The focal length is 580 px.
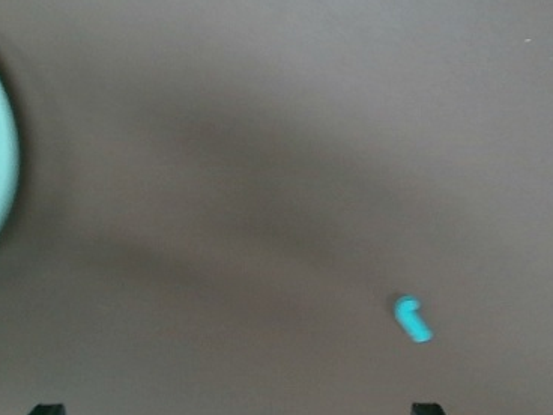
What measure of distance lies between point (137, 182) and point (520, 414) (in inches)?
12.46

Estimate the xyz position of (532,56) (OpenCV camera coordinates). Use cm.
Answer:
(15.4, -9.1, 34.6)

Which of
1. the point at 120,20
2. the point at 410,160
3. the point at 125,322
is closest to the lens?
the point at 120,20

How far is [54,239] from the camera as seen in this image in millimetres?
385

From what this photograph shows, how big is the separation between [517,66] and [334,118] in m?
0.114

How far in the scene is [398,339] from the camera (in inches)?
15.94

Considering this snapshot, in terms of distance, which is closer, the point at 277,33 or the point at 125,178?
the point at 277,33

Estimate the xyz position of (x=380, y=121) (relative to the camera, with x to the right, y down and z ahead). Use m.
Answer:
(0.065, -0.054, 0.359)

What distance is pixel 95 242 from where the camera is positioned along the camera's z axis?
38.6 centimetres

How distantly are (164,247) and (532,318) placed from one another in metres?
0.255

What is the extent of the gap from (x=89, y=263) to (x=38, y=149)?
3.23 inches

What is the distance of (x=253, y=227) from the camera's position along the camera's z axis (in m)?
0.382

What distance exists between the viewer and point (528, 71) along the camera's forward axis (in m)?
0.349

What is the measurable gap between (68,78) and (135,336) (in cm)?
17.9

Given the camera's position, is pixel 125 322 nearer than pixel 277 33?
No

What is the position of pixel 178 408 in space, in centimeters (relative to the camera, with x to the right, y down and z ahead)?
(-7.1, 14.5, 42.5)

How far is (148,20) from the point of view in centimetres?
34.3

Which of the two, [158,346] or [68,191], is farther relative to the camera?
[158,346]

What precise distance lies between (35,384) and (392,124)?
31.0cm

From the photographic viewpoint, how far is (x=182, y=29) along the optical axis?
34.4cm

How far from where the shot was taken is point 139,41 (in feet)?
1.137

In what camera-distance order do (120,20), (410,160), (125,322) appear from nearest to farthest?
1. (120,20)
2. (410,160)
3. (125,322)

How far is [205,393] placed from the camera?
1.380 ft
